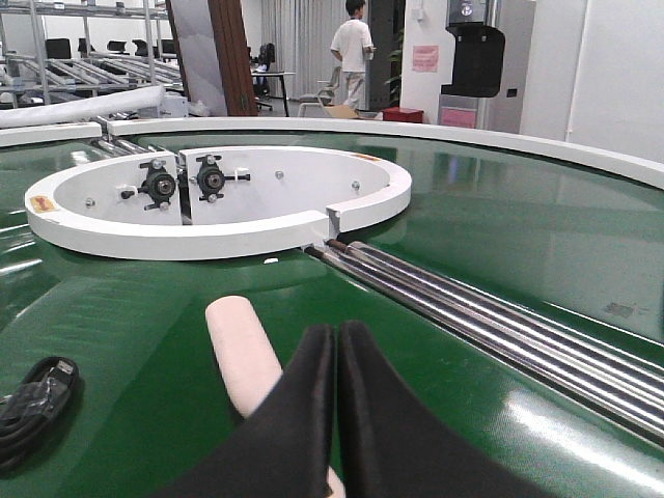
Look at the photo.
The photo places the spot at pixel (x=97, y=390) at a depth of forty-one centimetres.
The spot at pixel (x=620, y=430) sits thirty-seven centimetres from the camera.
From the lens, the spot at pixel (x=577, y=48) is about three hundred thirty-two centimetres away.
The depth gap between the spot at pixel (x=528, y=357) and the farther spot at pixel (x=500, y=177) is sixty-five centimetres.
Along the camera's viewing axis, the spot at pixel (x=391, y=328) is fifty centimetres out.
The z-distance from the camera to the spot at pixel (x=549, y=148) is one hundred thirty-two centimetres.
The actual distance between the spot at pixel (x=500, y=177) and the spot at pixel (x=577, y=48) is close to two hundred seventy-four centimetres.
